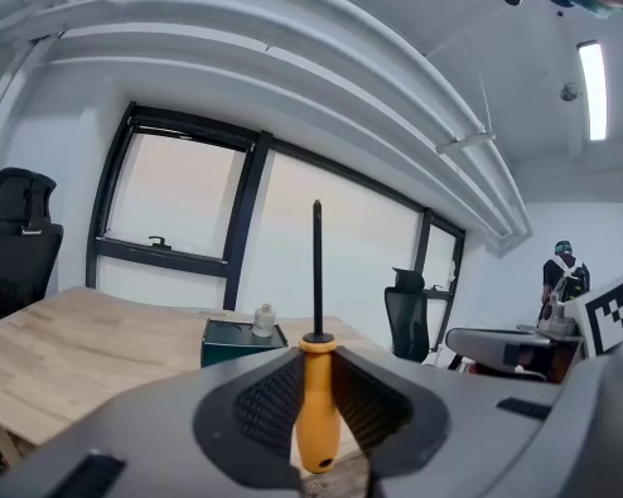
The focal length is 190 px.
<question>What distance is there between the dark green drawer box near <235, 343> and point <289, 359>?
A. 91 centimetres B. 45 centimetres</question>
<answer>B</answer>
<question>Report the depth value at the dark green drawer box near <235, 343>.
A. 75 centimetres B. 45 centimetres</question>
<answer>B</answer>
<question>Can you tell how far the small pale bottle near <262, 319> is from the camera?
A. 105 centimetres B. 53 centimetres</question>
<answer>B</answer>
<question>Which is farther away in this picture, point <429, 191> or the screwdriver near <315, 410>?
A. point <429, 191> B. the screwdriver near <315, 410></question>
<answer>A</answer>
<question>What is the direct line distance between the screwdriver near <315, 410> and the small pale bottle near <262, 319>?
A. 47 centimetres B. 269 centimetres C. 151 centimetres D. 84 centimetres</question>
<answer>A</answer>
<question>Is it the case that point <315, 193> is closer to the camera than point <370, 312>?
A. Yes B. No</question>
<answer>A</answer>
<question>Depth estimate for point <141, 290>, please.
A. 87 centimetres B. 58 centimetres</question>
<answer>A</answer>
